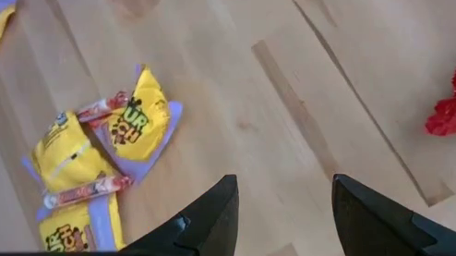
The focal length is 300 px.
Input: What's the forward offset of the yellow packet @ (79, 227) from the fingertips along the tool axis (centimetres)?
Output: 9.4
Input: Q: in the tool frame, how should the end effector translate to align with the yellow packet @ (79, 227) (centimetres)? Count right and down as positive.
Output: (-15.1, 8.7)
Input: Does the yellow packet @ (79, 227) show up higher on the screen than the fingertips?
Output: no
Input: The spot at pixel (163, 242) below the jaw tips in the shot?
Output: yes
